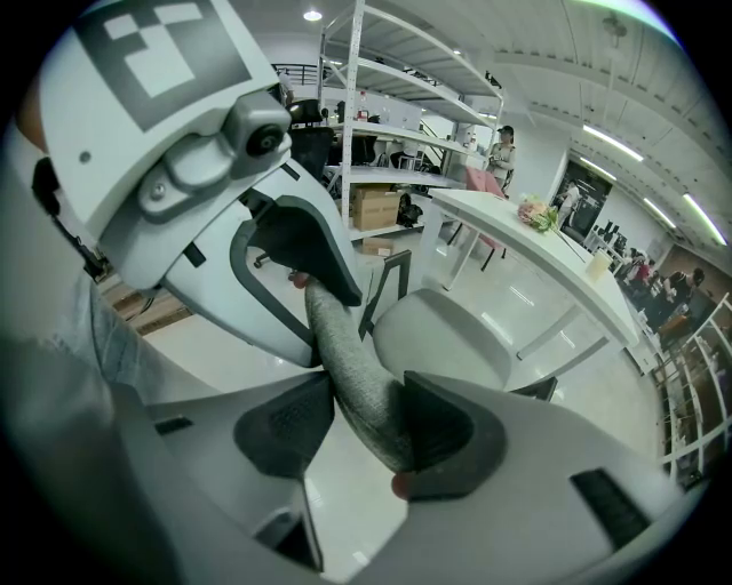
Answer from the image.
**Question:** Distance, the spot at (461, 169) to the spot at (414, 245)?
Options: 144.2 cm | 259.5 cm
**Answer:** 144.2 cm

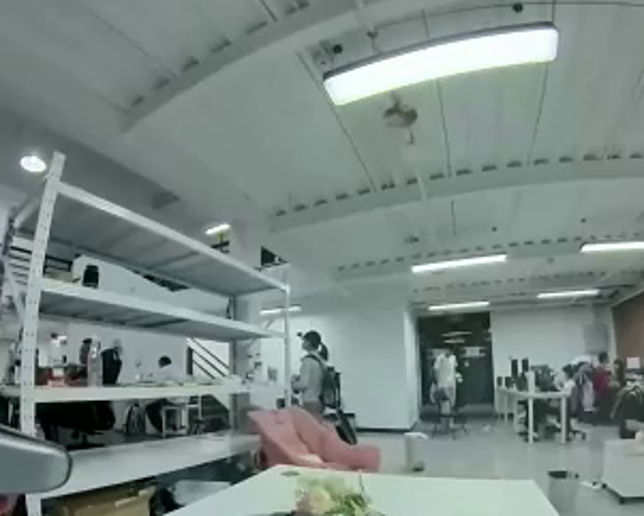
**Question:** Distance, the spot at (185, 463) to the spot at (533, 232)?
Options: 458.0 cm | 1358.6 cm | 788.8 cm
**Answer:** 458.0 cm

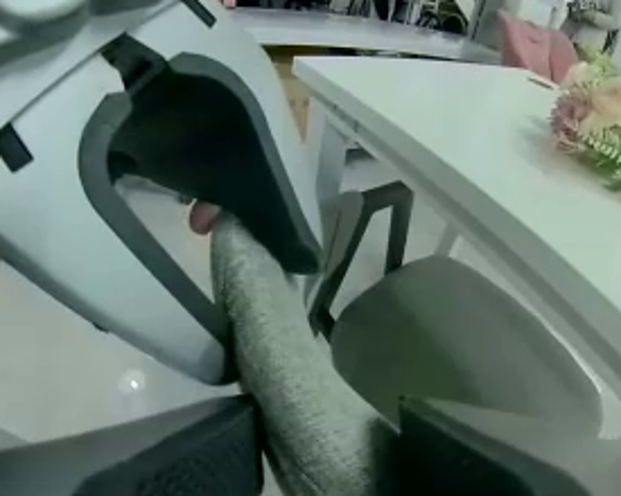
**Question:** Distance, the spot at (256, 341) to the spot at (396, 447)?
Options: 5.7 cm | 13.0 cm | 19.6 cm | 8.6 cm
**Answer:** 5.7 cm

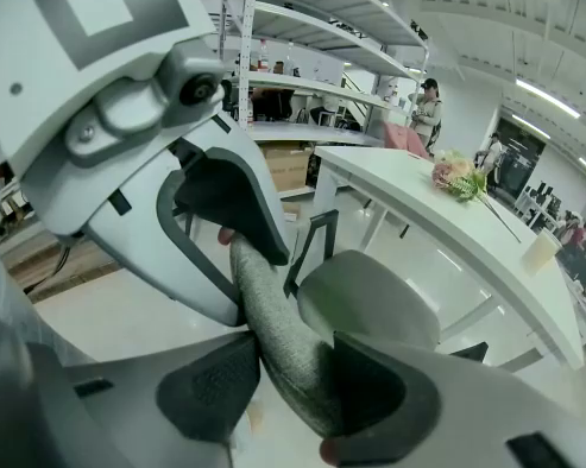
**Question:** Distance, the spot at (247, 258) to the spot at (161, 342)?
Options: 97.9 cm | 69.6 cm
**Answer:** 97.9 cm

